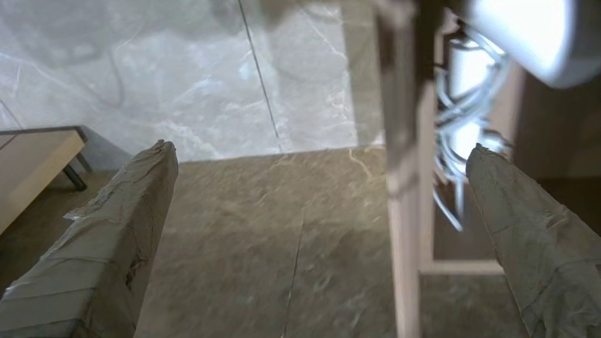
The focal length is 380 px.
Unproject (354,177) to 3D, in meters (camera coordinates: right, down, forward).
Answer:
(0.103, 0.017, 0.726)

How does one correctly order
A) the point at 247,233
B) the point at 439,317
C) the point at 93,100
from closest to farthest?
the point at 439,317 → the point at 247,233 → the point at 93,100

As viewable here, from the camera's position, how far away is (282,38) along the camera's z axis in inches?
25.87

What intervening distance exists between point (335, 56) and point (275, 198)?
27.2 centimetres

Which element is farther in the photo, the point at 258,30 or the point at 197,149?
the point at 197,149

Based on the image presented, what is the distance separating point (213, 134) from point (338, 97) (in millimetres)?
276

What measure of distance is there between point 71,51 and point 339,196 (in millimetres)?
588

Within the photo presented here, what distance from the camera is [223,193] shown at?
0.728m

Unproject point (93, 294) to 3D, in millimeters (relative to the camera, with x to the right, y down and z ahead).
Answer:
(-40, 24, 71)

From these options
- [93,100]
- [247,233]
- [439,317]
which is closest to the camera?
[439,317]

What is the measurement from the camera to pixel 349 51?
657 mm

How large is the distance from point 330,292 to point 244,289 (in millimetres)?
125

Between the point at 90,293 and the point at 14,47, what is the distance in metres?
0.894

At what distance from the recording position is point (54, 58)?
748 mm

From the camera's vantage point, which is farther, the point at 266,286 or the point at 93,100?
the point at 93,100

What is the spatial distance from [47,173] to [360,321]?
670 mm

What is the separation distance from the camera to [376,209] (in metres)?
0.651

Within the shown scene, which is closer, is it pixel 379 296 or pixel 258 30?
pixel 379 296

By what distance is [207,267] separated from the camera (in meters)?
0.591

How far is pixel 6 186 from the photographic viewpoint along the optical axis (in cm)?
69.1

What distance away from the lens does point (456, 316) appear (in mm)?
462

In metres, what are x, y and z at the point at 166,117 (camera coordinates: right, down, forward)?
(-0.283, -0.108, 0.800)

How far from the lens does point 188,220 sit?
27.06 inches
